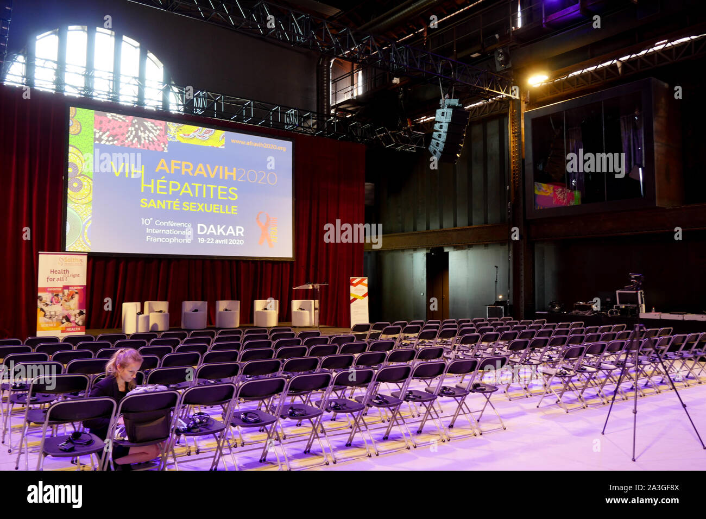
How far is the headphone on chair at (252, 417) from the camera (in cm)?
388.7
